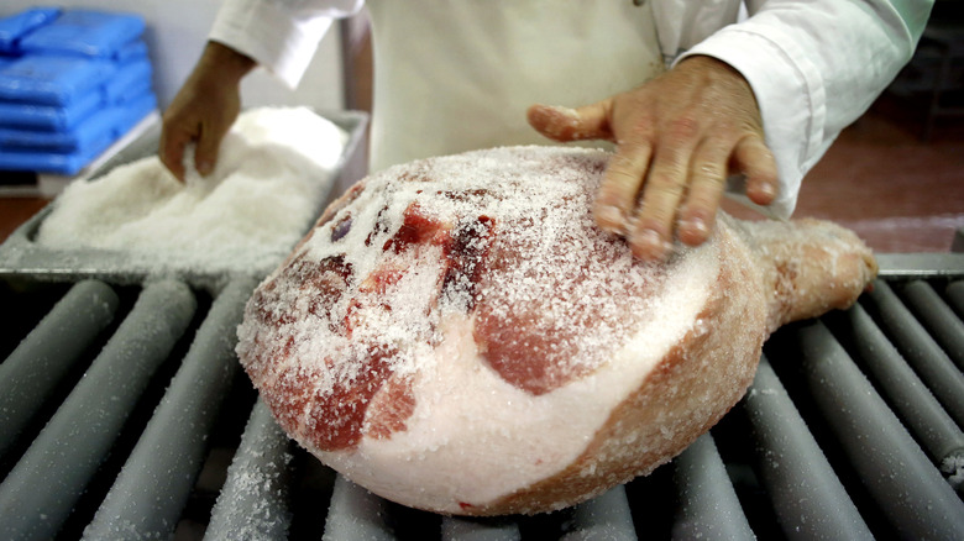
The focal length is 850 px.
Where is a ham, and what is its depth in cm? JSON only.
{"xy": [519, 330], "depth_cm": 71.7}
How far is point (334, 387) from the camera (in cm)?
75.0
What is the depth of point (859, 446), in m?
0.856
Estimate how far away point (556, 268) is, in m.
0.740
